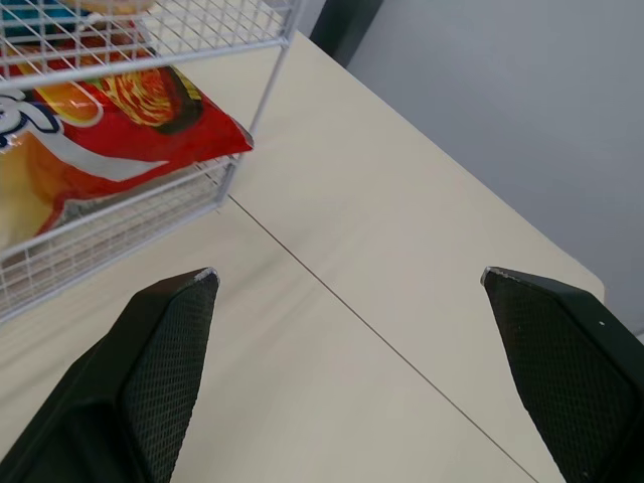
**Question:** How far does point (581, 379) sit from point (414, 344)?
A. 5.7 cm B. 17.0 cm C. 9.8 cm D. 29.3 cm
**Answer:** D. 29.3 cm

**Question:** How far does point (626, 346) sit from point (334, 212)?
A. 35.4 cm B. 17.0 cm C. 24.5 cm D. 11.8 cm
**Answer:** A. 35.4 cm

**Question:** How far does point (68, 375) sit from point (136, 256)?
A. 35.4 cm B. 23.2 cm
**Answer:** B. 23.2 cm

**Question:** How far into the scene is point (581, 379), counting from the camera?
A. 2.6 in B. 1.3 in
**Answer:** A. 2.6 in

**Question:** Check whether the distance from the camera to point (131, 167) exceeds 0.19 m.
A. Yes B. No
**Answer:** A. Yes

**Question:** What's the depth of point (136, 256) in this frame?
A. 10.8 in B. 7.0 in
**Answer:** A. 10.8 in

